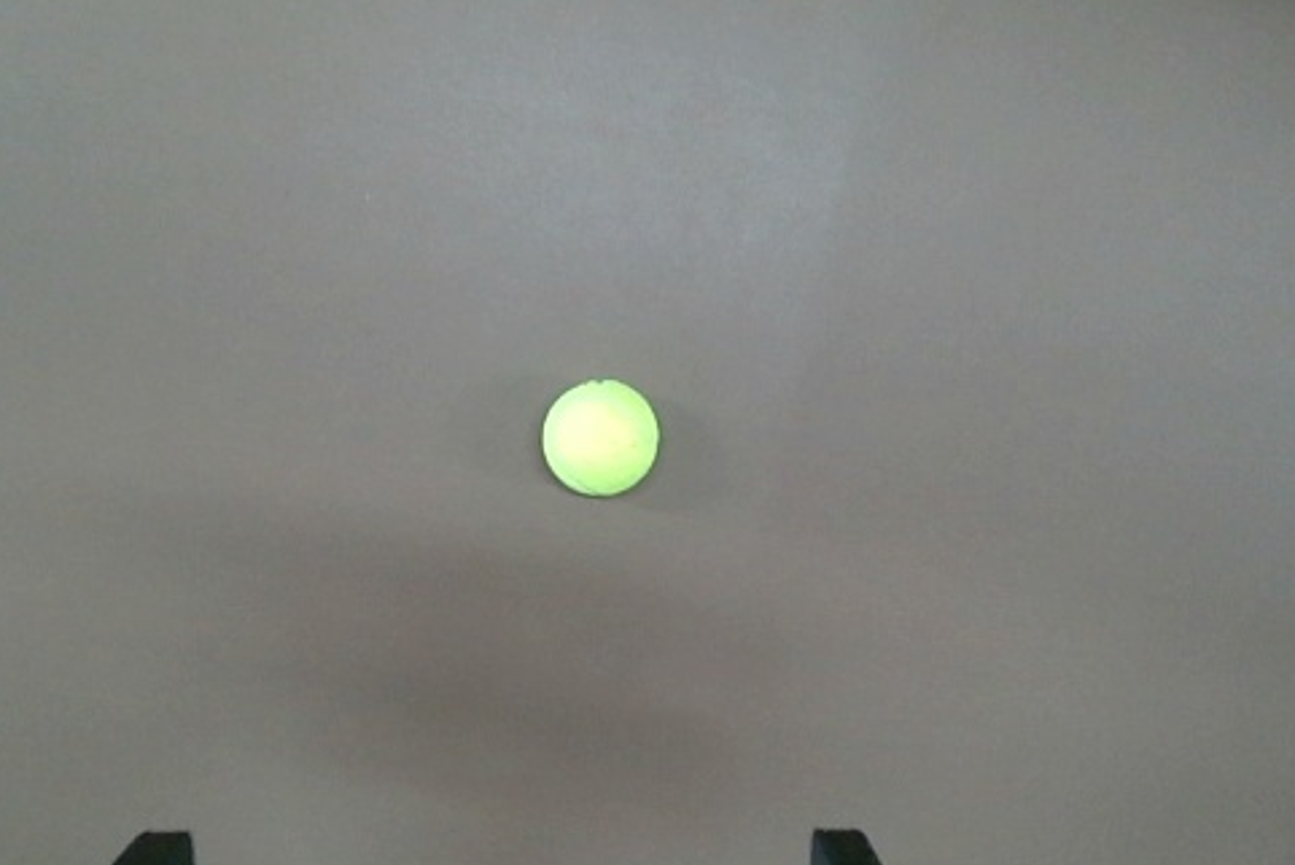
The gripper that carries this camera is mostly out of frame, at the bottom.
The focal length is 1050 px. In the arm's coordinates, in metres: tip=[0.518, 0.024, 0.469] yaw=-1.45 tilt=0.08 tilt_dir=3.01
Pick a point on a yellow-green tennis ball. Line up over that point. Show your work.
Yellow-green tennis ball: pixel (599, 432)
Spot straight below the gripper: (570, 443)
Error right in the image ~ 0.017 m
Error up in the image ~ 0.006 m
Image right, in the arm's axes = (cos(yaw), sin(yaw)) = (cos(-1.45), sin(-1.45)) = (0.121, -0.993)
Image up, in the arm's axes = (-sin(yaw), cos(yaw)) = (0.993, 0.121)
Move = error right * image right + error up * image up = 0.017 * (0.121, -0.993) + 0.006 * (0.993, 0.121) = (0.008, -0.016) m
Target = tip + move = (0.518, 0.024) + (0.008, -0.016) = (0.526, 0.008) m
Length of the move = sqrt(0.008**2 + (-0.016)**2) = 0.018 m
Lined up to begin with (within 0.02 m)? 0.018 < 0.02, so yes
